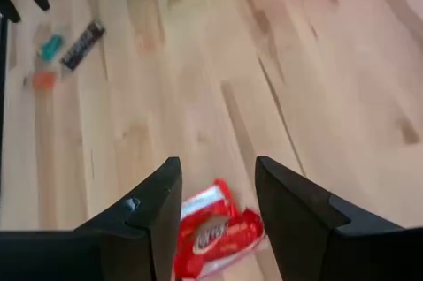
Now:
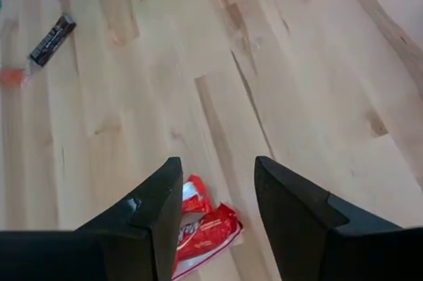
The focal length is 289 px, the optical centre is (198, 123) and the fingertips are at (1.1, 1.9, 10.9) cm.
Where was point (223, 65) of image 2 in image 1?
[249, 71]
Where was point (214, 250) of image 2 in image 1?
[239, 253]
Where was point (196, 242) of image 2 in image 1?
[221, 245]
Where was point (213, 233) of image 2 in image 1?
[239, 237]
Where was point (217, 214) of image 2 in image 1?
[242, 218]
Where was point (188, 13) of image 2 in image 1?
[215, 19]
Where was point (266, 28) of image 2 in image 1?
[293, 34]
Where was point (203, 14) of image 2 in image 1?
[229, 20]
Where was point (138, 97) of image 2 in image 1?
[165, 101]
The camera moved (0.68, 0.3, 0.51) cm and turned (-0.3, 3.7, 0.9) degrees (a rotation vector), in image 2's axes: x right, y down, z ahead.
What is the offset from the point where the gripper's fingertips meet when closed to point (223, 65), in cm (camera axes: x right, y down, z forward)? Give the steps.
Match in image 1: (249, 71)
Lens distortion: small
With the camera's turn undone = (249, 71) rotated by (0.3, -3.7, -0.9) degrees = (229, 69)
Shift in x = 229 − 223 = 6 px, too small to triangulate
Depth ≈ 27.7 cm
Right of the camera = (x − centre x) × depth / focal length = (223 − 198) × 27.7 / 289 = 2.4 cm
Down from the camera = (y − centre y) × depth / focal length = (65 − 123) × 27.7 / 289 = -5.6 cm
From the fingertips = (right, down, depth) − fingertips = (2.4, -5.6, 27.7) − (1.1, 1.9, 10.9) = (1.3, -7.5, 16.8) cm
If I closed now, would that point be between the fingertips? no
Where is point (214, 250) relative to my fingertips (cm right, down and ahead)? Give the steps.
Match in image 1: (239, 253)
Lens distortion: small
With the camera's turn undone = (239, 253) rotated by (0.3, -3.7, -0.9) degrees = (222, 250)
Shift in x = 222 − 214 = 8 px, too small to triangulate
Depth ≈ 21.8 cm
Right of the camera = (x − centre x) × depth / focal length = (214 − 198) × 21.8 / 289 = 1.2 cm
Down from the camera = (y − centre y) × depth / focal length = (250 − 123) × 21.8 / 289 = 9.6 cm
From the fingertips = (right, down, depth) − fingertips = (1.2, 9.6, 21.8) − (1.1, 1.9, 10.9) = (0.1, 7.7, 10.9) cm
If I closed now, would that point be between the fingertips? no
